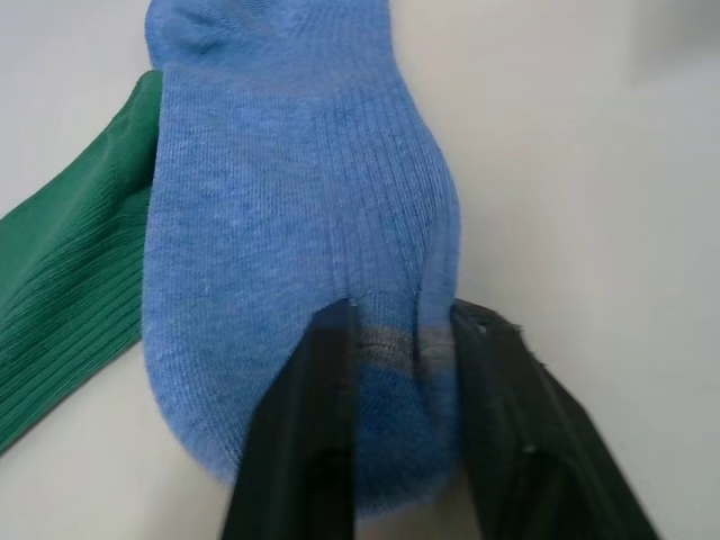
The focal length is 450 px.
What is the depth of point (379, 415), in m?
0.082
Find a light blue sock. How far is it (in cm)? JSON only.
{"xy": [304, 190], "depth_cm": 11.8}
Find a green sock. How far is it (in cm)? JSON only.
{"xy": [73, 241], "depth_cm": 11.9}
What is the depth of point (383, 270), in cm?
10.1
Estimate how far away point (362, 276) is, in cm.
10.1
